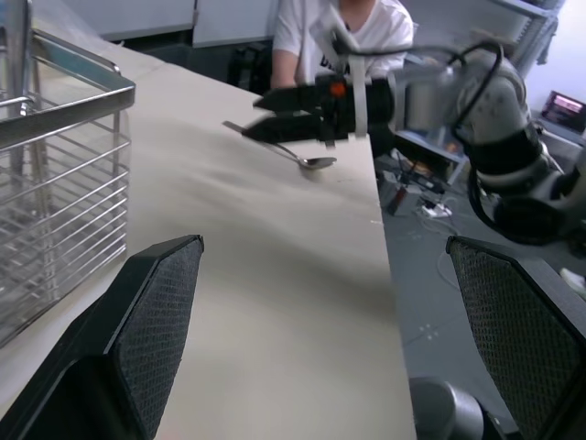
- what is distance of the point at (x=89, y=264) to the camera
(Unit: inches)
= 9.4
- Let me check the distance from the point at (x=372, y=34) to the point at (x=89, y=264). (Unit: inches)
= 39.6
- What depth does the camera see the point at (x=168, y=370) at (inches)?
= 3.0
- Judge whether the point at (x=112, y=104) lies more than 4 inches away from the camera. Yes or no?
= yes
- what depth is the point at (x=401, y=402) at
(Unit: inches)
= 9.9
